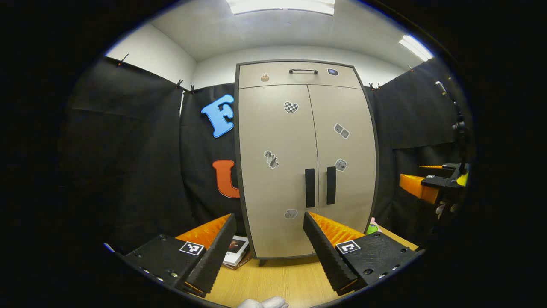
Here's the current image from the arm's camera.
1. Which one is closer up, the spot at pixel (236, 167) or the spot at pixel (170, 143)?
the spot at pixel (236, 167)
2. Which one is closer up, the spot at pixel (178, 137) or the spot at pixel (209, 60)?
the spot at pixel (178, 137)
3. What's the distance between the spot at pixel (170, 143) and the spot at pixel (236, 167)?
67.7 cm
4. How far back from the lens is the spot at pixel (228, 256)?
45.2 cm
5. the depth at the spot at pixel (262, 226)?
44.4 cm
6. Can you tell how far the spot at pixel (256, 169) is from the camera?
43.6 cm
7. The spot at pixel (209, 60) from the spot at pixel (228, 256), distance?
215.9 cm
